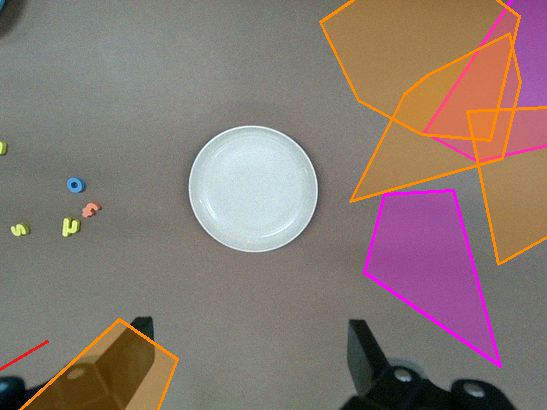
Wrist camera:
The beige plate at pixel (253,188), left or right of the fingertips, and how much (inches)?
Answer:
0.8 to the left
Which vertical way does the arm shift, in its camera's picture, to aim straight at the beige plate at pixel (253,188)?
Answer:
up
